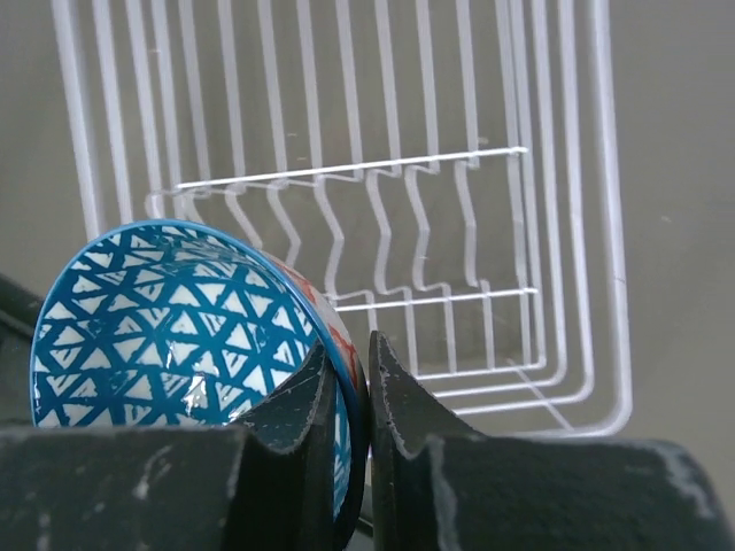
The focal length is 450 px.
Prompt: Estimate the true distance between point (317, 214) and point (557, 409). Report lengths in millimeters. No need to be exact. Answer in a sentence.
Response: From point (317, 214) to point (557, 409) it is 263 millimetres.

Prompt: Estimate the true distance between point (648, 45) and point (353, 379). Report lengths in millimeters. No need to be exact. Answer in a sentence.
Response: From point (648, 45) to point (353, 379) it is 409 millimetres.

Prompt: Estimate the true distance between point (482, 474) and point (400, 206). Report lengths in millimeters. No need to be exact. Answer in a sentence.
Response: From point (482, 474) to point (400, 206) it is 344 millimetres.

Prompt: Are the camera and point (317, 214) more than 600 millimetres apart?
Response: No

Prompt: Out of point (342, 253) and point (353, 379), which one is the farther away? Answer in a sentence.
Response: Of point (342, 253) and point (353, 379), the more remote from the camera is point (342, 253).

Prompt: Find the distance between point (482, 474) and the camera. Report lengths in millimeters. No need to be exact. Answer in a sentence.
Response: Measured from the camera, point (482, 474) is 32 millimetres away.

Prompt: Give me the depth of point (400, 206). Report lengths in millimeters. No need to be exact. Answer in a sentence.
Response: The photo places point (400, 206) at a depth of 368 millimetres.

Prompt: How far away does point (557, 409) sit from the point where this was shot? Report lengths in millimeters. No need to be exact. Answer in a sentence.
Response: The distance from the camera to point (557, 409) is 384 millimetres.

